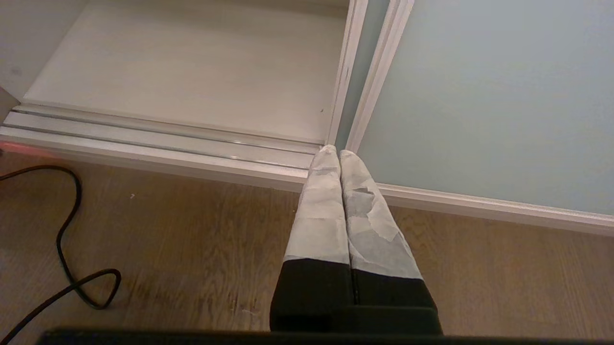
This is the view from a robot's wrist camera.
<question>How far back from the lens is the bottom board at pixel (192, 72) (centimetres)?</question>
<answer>80.6 centimetres</answer>
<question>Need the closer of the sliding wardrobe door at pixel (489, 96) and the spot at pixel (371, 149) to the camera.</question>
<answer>the sliding wardrobe door at pixel (489, 96)</answer>
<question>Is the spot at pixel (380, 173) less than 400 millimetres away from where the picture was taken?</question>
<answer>no</answer>
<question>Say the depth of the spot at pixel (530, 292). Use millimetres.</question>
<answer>692 millimetres</answer>
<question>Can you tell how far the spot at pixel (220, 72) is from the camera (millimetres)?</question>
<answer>809 millimetres</answer>
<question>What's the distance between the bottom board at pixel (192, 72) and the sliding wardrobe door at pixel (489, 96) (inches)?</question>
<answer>27.1 inches</answer>
